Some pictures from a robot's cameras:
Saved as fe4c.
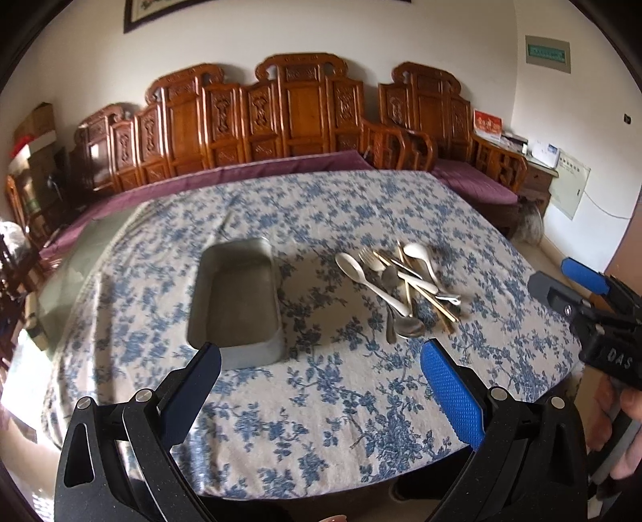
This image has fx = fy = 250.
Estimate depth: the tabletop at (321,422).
Approximately 243 millimetres.
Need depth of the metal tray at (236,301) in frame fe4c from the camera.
Roughly 372 millimetres from the viewpoint.
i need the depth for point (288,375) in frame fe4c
288 millimetres.
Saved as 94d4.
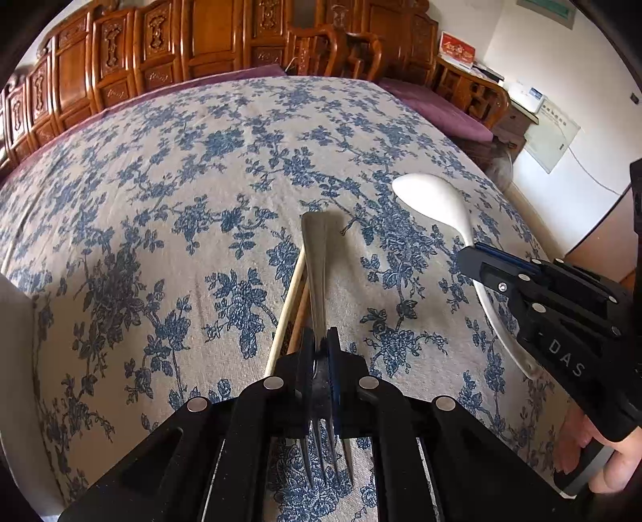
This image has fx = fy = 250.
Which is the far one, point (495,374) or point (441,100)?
Point (441,100), it's more distant.
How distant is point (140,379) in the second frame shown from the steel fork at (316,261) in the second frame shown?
approx 142 millimetres
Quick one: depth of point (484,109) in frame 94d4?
Maybe 772 millimetres.
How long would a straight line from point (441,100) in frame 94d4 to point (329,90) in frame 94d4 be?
Straight line: 843 millimetres.
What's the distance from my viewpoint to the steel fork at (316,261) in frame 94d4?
169 millimetres.
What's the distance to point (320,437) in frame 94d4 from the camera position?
114 millimetres or so.
